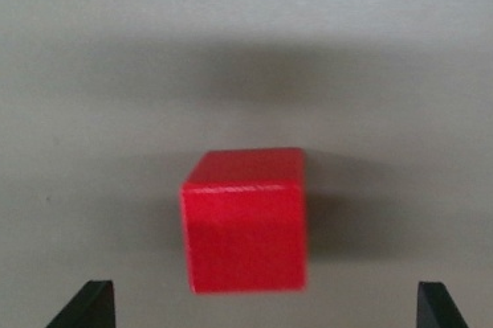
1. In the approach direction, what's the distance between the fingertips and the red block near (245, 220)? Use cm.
3.7cm
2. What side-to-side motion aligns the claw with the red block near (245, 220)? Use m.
Left 0.011m
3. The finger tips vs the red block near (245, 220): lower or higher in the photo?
Lower
